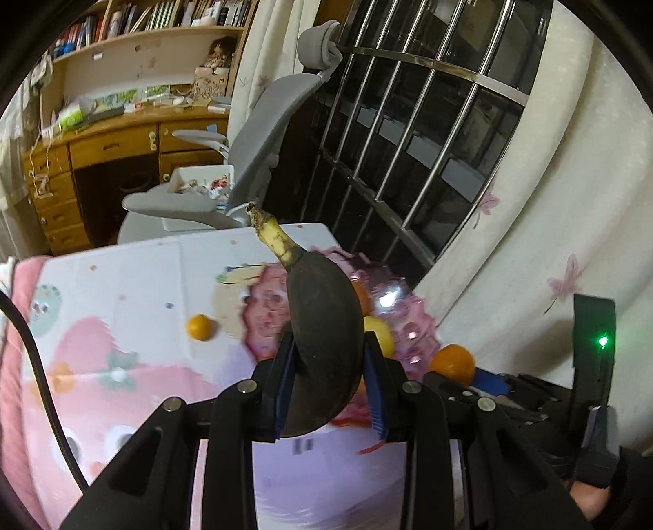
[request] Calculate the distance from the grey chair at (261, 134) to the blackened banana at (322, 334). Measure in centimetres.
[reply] ~58.8 cm
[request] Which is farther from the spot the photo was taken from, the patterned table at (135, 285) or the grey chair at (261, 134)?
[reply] The grey chair
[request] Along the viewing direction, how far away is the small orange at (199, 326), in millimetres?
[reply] ~302 mm
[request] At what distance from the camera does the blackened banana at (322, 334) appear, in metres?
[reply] ~0.099 m
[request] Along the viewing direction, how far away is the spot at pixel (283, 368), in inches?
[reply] ~3.5 in
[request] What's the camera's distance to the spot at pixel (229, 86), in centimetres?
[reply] ~104.7 cm
